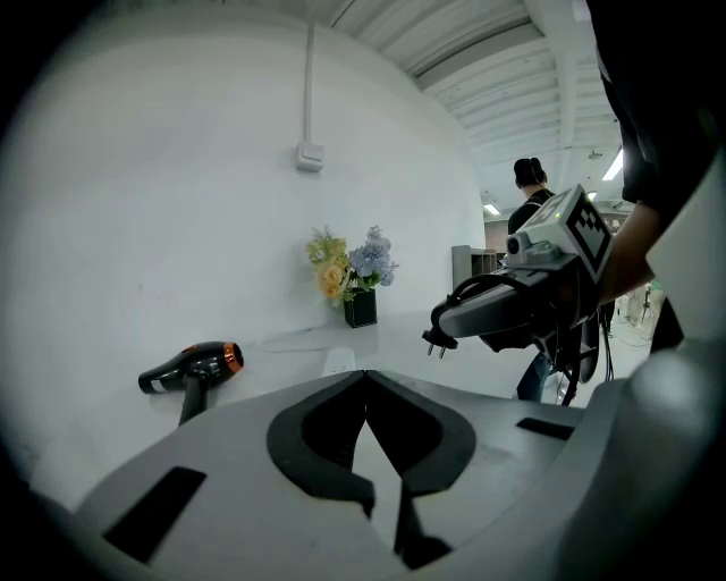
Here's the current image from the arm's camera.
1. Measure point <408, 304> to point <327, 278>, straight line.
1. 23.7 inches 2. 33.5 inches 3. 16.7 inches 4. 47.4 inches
1
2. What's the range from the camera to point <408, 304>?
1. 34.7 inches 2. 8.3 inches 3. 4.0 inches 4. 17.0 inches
1
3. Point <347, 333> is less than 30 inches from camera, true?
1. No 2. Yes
2
